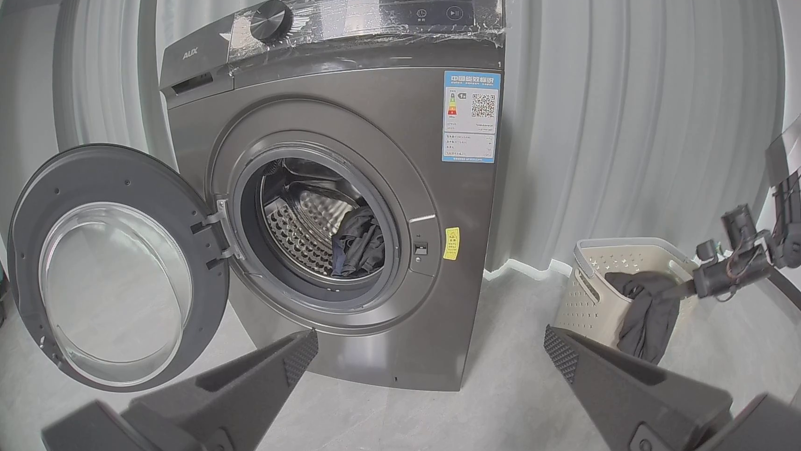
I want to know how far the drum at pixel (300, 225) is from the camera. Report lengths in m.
0.695 m
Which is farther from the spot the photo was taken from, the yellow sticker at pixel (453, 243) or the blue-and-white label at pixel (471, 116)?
The yellow sticker
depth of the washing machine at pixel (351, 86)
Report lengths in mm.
272 mm
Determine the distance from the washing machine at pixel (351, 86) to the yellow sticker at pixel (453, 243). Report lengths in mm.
251 mm
